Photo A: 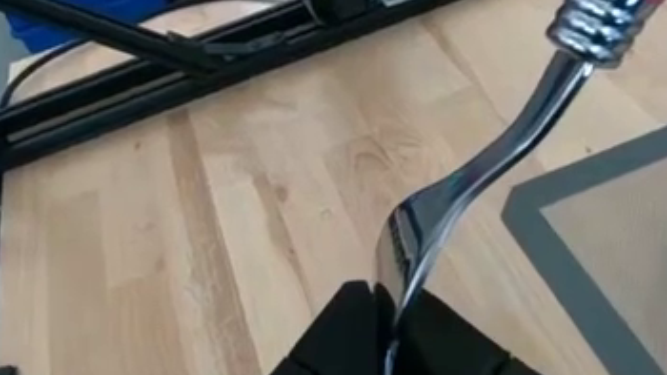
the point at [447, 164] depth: 0.47m
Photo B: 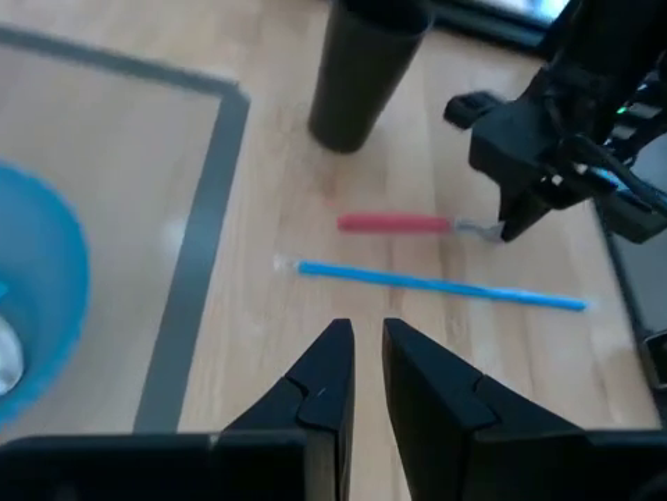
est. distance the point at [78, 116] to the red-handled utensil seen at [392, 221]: 0.28m
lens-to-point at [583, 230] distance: 0.46m
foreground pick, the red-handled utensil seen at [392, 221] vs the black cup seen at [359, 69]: the black cup
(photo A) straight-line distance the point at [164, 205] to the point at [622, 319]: 0.34m
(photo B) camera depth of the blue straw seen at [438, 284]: 0.37m
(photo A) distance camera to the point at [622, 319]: 0.36m
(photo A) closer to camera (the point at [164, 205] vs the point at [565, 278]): the point at [565, 278]
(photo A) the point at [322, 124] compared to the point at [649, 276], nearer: the point at [649, 276]
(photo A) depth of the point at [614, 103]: 0.48m
